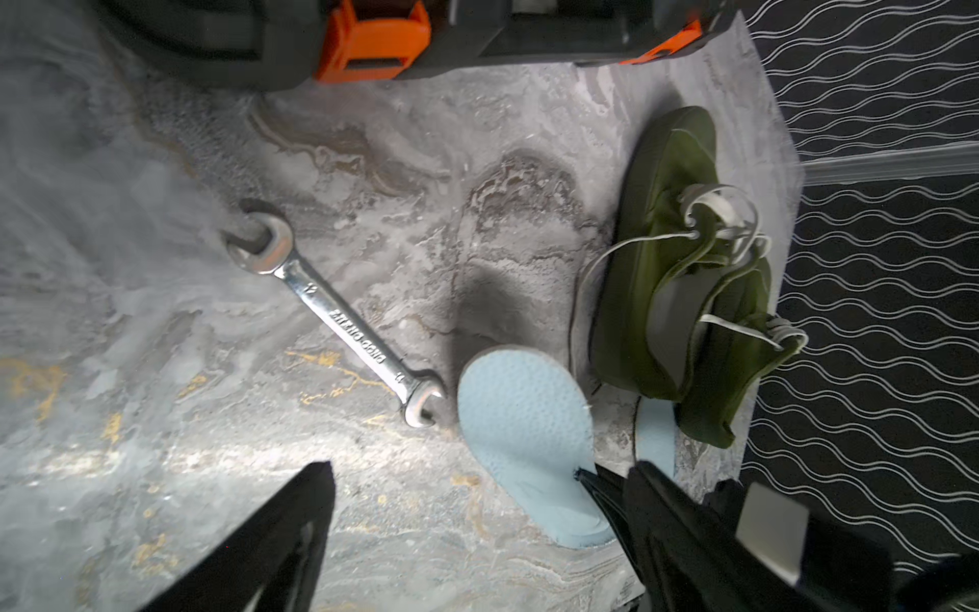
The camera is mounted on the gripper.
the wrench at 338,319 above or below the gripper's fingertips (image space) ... Above.
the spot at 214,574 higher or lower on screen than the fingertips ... Lower.
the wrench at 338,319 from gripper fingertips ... 118 mm.
